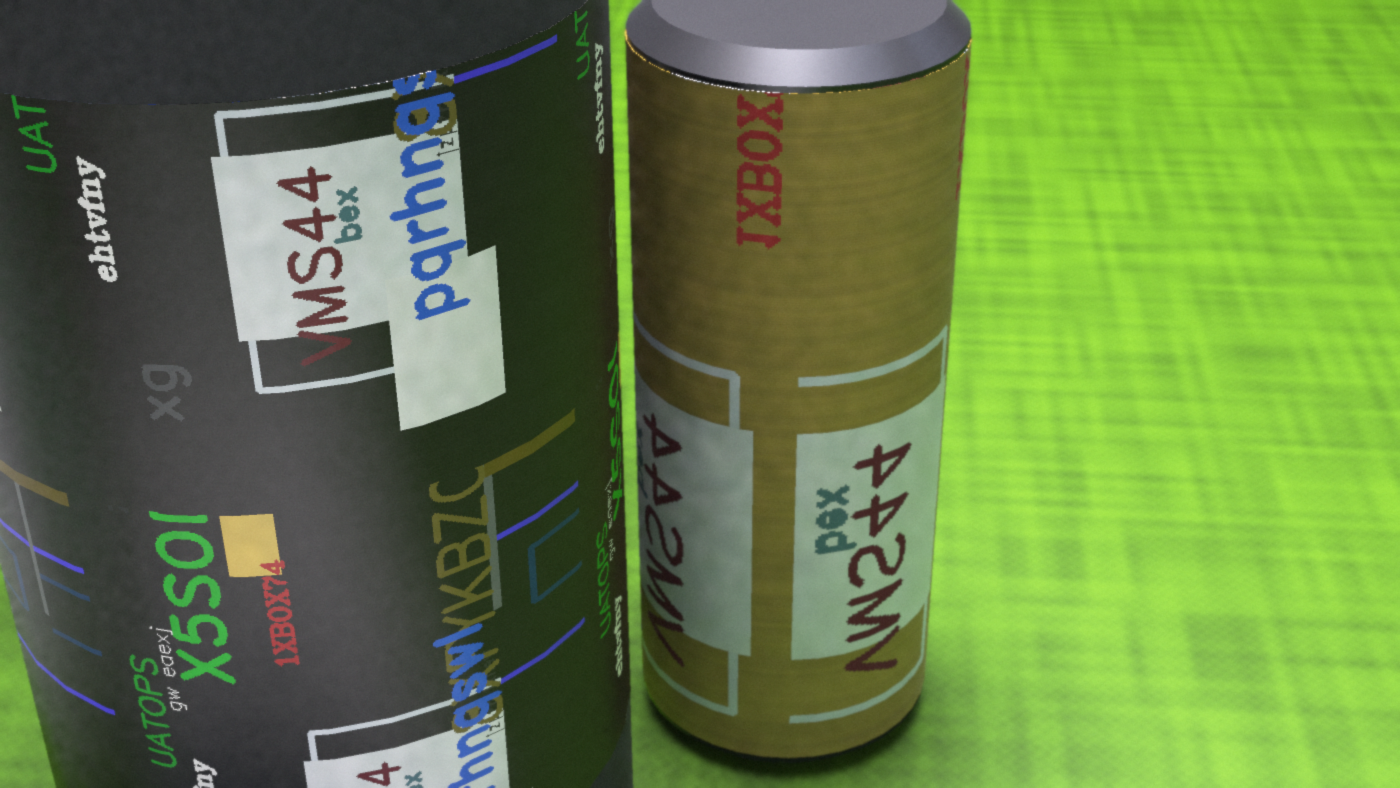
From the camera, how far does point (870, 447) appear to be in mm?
293

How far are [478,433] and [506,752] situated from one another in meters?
0.051

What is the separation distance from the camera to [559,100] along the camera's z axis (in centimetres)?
21.2

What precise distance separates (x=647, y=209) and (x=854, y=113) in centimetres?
3.9

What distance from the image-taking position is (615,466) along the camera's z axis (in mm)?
253

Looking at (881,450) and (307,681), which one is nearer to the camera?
(307,681)

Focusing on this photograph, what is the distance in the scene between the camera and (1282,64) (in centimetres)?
62.7

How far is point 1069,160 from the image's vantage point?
55.8 centimetres

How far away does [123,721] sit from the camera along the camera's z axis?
0.772 ft

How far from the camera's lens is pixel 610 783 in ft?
0.898

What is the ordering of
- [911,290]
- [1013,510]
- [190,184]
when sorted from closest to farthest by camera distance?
[190,184] < [911,290] < [1013,510]

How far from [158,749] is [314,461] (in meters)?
0.051

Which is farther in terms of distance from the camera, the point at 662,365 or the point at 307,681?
the point at 662,365

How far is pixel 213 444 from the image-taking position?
0.208 meters

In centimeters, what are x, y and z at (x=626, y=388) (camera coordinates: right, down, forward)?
(-1.8, -0.1, 44.2)

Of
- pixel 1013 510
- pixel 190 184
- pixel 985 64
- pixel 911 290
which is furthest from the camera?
pixel 985 64

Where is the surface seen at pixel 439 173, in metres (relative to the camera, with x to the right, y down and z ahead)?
(-0.029, -0.024, 0.201)

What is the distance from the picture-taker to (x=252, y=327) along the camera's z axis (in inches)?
7.92

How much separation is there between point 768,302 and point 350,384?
86 mm

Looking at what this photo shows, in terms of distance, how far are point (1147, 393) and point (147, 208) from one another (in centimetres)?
29.7

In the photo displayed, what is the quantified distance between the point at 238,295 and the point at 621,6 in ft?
1.644

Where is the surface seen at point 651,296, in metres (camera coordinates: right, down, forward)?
(-0.008, -0.015, 0.290)

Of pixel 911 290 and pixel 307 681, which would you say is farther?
pixel 911 290
